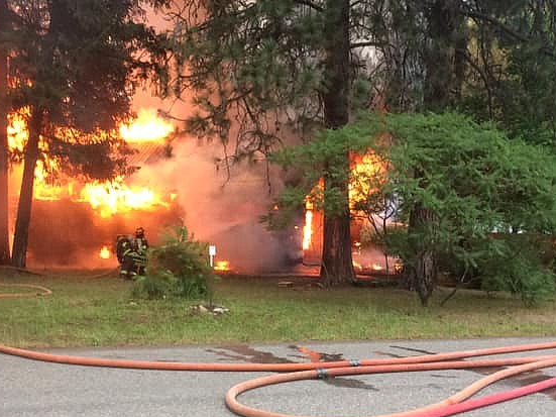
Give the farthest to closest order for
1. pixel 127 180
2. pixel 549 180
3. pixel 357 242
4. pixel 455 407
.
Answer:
pixel 127 180 > pixel 357 242 > pixel 549 180 > pixel 455 407

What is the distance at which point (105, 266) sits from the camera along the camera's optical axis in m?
26.4

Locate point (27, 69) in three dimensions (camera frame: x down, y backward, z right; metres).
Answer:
(-3.51, -17.85, -6.35)

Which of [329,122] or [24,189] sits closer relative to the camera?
[329,122]

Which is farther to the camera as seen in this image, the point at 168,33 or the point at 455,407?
the point at 168,33

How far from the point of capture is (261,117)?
18.2 m

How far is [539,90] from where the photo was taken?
16.0 metres

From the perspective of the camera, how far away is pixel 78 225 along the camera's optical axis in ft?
87.7

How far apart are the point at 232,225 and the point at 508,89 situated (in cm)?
1276

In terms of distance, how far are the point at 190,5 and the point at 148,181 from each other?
9370 mm

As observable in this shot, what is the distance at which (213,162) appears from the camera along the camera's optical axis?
25454mm

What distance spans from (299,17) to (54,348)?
33.9ft

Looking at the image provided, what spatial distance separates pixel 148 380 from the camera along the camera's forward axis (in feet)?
19.4

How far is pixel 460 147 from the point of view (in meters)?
11.9

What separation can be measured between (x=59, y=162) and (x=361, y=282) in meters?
9.45

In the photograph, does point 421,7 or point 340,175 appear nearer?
point 340,175

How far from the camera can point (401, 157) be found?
38.4 ft

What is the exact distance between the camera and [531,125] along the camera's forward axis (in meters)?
16.5

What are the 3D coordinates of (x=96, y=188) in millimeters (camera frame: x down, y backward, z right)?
(-735, -25957, -6805)

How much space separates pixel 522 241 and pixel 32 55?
12.7 m

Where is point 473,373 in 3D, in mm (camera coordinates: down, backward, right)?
(1580, -6505, 1881)

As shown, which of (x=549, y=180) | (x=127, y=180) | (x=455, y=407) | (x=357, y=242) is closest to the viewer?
(x=455, y=407)

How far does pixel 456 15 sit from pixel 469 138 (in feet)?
15.2
